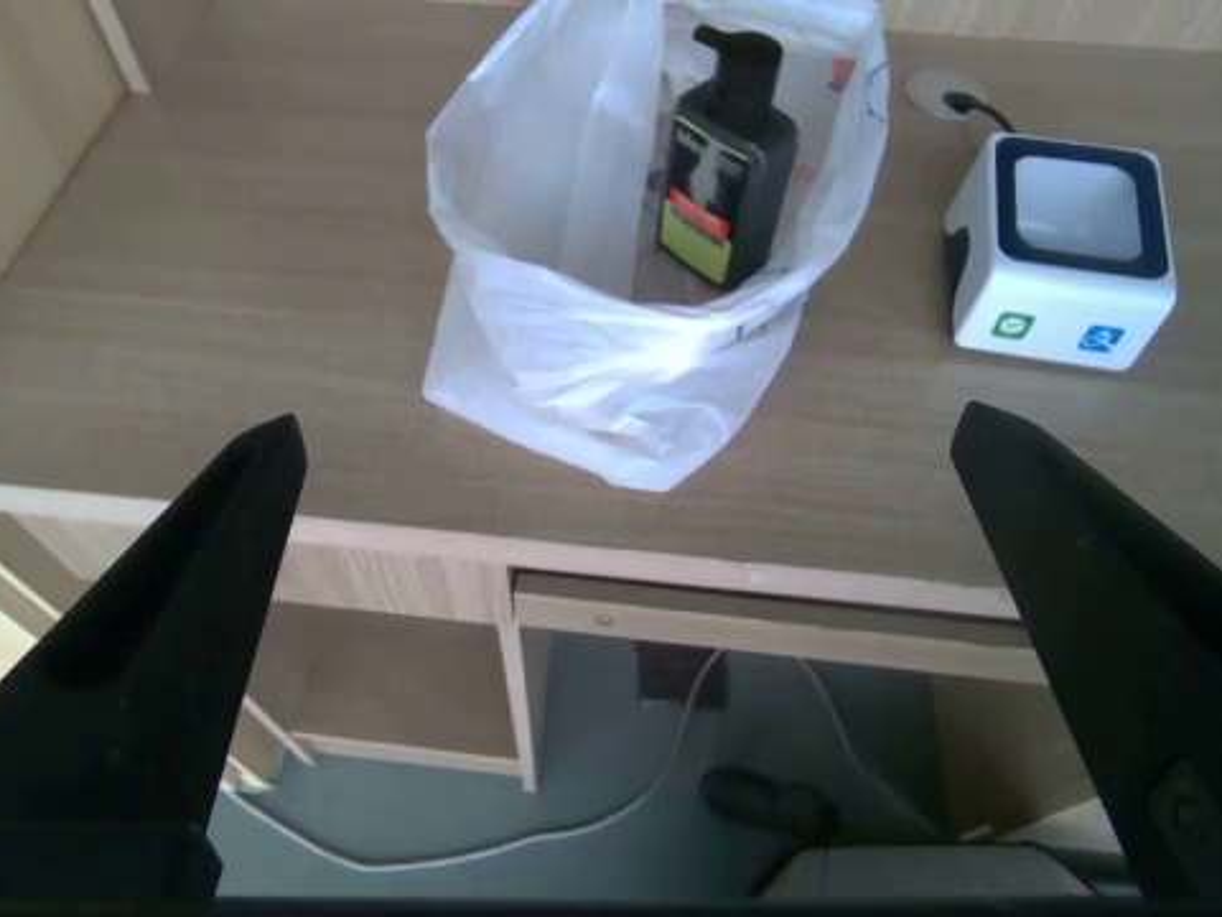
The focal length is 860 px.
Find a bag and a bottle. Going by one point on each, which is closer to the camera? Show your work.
Bag: pixel (607, 360), depth ≈ 34.8 cm
Bottle: pixel (731, 156), depth ≈ 40.8 cm
Depths: 34.8 < 40.8
Closer to the camera: bag
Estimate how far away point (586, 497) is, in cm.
40.3
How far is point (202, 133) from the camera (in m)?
0.559
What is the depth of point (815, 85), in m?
0.487
